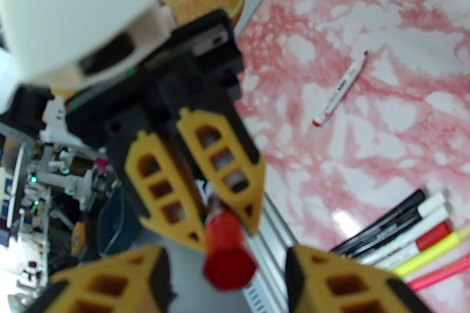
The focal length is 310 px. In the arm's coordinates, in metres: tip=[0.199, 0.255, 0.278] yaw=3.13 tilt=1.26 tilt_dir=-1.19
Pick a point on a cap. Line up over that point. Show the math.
Cap: pixel (227, 258)
Spot straight below the gripper: (234, 264)
Gap right in the picture ~ 0.006 m, ignoring height (the point only appears left of the landing spot because of the viewpoint)
Gap up in the picture ~ 0.000 m
Picture right, in the arm's axes = (cos(yaw), sin(yaw)) = (cos(3.13), sin(3.13)) = (-1.000, 0.012)
Picture up, in the arm's axes = (-sin(yaw), cos(yaw)) = (-0.012, -1.000)
Move = gap right * picture right + gap up * picture up = 0.006 * (-1.000, 0.012) + 0.000 * (-0.012, -1.000) = (-0.006, 0.000) m
Goal = tip + move = (0.199, 0.255) + (-0.006, 0.000) = (0.193, 0.255) m
Length of the move = sqrt((-0.006)**2 + 0.000**2) = 0.006 m
Lined up to begin with (within 0.02 m)? 0.006 < 0.02, so yes
